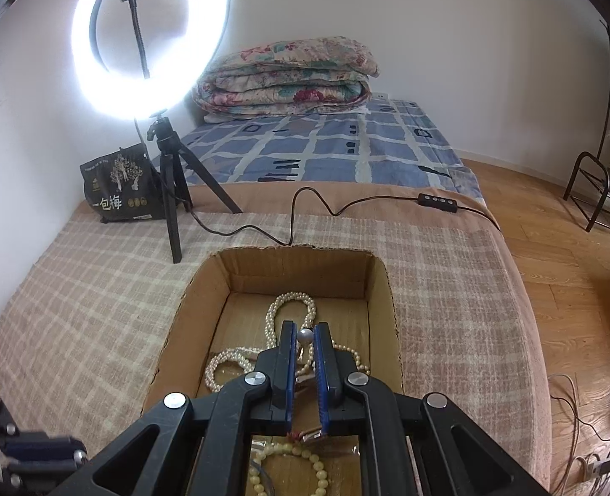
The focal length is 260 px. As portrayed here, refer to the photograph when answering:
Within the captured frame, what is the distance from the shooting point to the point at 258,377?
7.6 centimetres

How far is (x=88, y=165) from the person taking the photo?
0.384 meters

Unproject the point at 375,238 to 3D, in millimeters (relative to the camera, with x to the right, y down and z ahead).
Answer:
(93, -13, 337)

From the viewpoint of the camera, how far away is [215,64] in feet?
2.628

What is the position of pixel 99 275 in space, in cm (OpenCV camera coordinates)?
(-34.4, 4.2, 33.1)

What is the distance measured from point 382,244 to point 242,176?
36.0cm

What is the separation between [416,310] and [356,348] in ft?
0.266

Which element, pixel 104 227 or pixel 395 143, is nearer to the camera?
pixel 104 227

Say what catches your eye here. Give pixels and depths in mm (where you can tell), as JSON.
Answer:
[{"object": "black printed bag", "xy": [122, 191], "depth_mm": 403}, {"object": "lit ring light", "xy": [151, 39]}]

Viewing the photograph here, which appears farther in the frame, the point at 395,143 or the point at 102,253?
the point at 395,143

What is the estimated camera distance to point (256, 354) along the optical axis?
0.222 metres

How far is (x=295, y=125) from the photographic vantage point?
81.6cm

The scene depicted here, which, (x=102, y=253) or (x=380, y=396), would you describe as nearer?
(x=380, y=396)

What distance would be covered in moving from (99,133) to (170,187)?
56.7 centimetres

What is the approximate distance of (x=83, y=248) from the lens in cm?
39.6

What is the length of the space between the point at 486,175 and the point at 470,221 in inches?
45.97

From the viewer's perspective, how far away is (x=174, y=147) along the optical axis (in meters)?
0.304

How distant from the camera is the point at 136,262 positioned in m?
0.348
